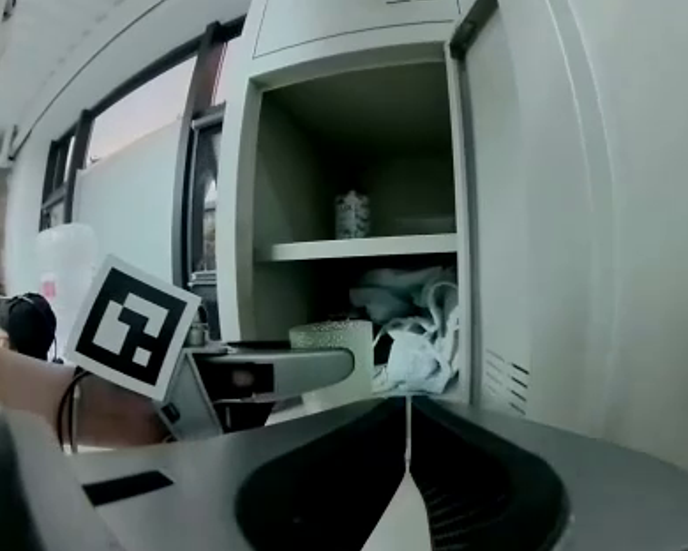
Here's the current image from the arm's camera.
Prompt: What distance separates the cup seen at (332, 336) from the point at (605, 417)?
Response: Looks like 191 mm.

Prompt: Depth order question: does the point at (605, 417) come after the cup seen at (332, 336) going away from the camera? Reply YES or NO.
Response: NO

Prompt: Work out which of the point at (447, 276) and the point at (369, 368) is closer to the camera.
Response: Closer: the point at (369, 368)

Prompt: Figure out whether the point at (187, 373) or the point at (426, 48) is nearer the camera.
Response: The point at (187, 373).

